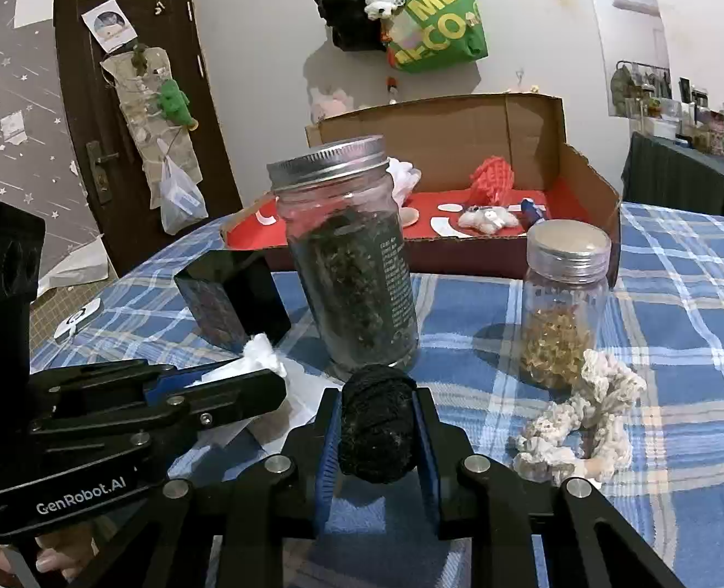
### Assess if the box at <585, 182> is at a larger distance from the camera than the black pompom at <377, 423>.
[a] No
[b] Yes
b

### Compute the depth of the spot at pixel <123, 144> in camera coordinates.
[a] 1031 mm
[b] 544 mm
a

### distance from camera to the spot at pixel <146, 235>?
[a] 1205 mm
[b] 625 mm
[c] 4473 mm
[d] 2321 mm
a

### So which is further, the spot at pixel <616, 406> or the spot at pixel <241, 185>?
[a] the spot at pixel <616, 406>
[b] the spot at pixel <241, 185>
b

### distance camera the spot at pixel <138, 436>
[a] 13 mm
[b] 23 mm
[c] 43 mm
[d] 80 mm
d

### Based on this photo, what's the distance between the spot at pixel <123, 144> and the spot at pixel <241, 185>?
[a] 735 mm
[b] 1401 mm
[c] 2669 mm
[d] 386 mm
a

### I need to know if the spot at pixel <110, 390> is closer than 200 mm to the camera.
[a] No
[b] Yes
b

